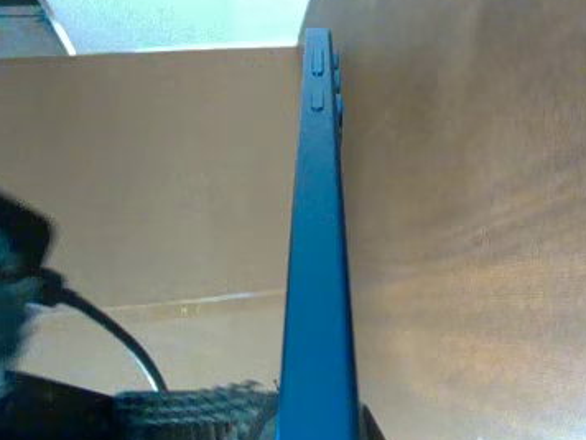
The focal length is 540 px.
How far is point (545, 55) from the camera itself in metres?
0.260

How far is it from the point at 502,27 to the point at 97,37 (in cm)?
69.4

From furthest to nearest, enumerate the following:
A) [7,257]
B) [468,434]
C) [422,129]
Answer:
1. [422,129]
2. [468,434]
3. [7,257]

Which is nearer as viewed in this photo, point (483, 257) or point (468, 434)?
point (483, 257)

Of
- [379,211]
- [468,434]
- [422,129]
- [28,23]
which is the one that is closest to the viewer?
[468,434]

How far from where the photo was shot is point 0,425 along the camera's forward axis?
172 millimetres

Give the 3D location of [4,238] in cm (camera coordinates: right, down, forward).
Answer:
(-10.5, 0.7, 20.1)

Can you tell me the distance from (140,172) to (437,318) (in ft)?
1.838

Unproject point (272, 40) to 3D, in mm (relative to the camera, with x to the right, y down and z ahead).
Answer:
(-32, -290, 872)

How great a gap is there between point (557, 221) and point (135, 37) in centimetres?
74.0

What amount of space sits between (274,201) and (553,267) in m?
0.599

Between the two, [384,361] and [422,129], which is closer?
[422,129]

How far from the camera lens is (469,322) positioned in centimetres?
35.9

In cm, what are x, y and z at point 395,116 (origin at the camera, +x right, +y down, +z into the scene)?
(9.3, -9.3, 47.6)

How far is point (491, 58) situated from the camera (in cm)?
31.1

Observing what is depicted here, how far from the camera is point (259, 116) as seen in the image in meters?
0.860

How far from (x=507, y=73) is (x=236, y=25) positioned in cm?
61.0

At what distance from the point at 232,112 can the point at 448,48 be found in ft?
1.752

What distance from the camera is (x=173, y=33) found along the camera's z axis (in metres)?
0.837

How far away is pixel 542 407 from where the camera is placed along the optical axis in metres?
0.281

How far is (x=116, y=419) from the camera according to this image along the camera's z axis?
20.1cm

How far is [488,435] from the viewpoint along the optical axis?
343mm

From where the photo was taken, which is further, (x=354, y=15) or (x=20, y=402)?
(x=354, y=15)
